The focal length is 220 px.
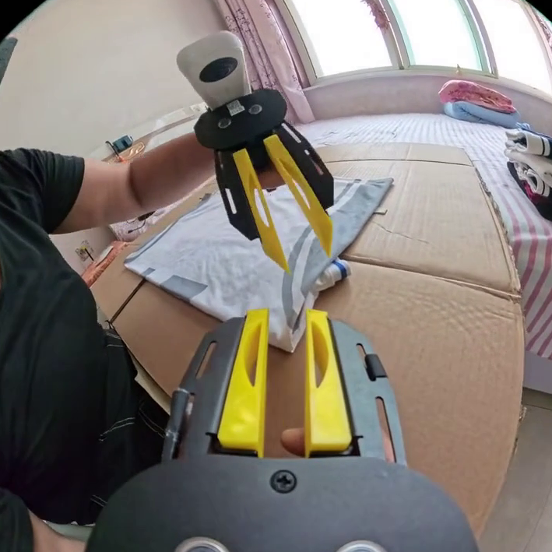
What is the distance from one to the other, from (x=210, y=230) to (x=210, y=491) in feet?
2.373

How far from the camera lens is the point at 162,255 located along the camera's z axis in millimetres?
717

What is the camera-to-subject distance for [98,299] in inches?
30.27

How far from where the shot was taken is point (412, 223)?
397 millimetres

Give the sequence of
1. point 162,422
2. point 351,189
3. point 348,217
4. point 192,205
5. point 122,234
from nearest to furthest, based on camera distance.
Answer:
point 162,422, point 348,217, point 351,189, point 192,205, point 122,234

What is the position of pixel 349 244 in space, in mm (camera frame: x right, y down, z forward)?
(140, -63, 406)

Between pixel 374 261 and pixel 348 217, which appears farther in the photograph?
pixel 348 217

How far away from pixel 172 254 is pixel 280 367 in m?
0.580

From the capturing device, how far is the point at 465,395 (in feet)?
0.525

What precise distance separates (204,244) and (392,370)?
1.913ft

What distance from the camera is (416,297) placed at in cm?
27.4

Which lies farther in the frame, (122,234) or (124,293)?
(122,234)

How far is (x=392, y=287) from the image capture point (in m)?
0.301

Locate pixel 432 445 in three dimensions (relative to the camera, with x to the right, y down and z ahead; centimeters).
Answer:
(16.4, 16.9, 14.2)

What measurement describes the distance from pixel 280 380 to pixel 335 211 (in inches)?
15.39

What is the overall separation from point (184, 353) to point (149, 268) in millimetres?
451

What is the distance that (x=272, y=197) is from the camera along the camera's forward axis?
0.712m

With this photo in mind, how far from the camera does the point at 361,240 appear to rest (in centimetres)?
40.5

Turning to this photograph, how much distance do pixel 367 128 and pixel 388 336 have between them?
2.026m

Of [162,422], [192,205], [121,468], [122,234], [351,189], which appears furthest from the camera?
[122,234]

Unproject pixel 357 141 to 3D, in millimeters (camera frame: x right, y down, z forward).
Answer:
(537, -939, 1295)

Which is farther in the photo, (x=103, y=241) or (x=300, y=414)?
(x=103, y=241)

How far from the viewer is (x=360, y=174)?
2.227ft
